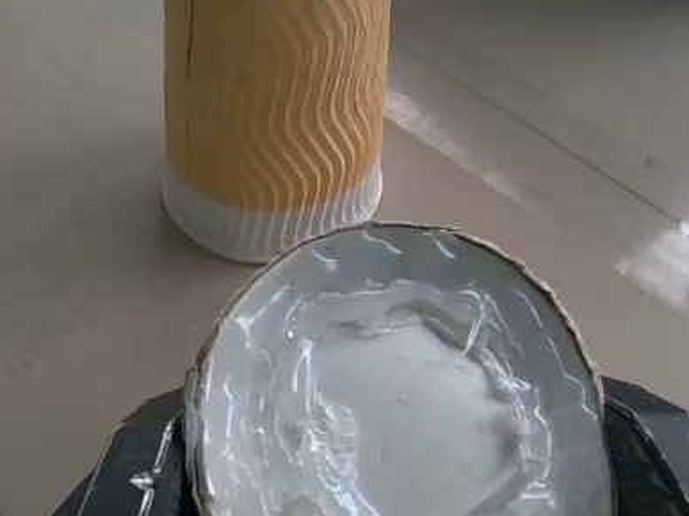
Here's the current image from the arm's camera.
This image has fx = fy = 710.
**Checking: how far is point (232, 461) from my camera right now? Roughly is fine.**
8 centimetres

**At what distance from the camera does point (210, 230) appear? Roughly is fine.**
20 centimetres

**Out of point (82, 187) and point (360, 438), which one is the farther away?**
point (82, 187)

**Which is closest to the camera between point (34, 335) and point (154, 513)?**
point (154, 513)

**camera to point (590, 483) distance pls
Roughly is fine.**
8 centimetres

